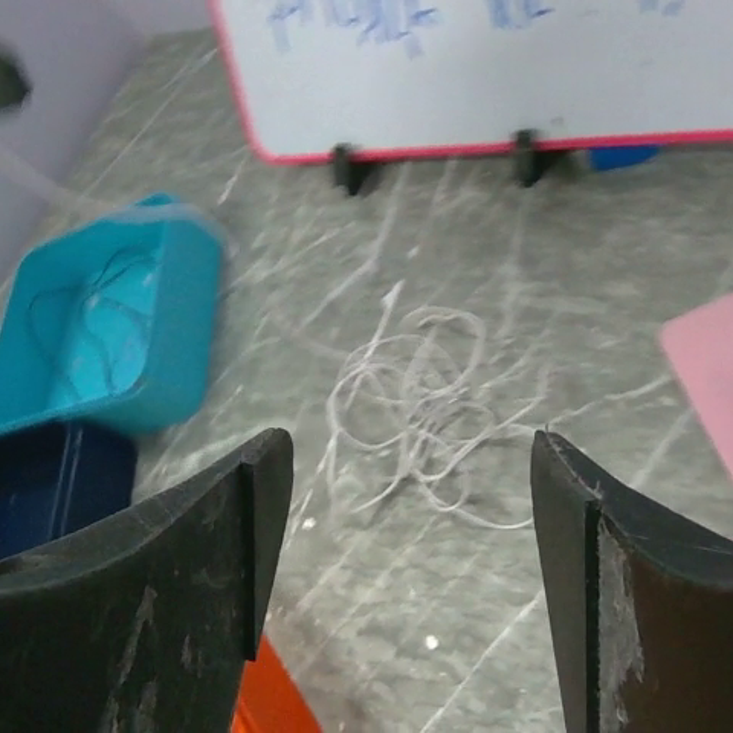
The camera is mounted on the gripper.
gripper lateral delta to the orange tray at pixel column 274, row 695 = left by 0.083 m
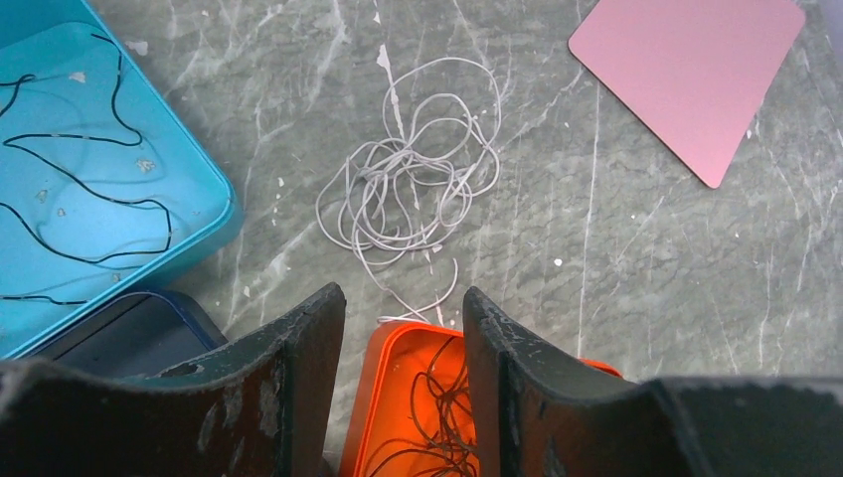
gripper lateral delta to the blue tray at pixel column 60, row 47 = left by 0.237 m
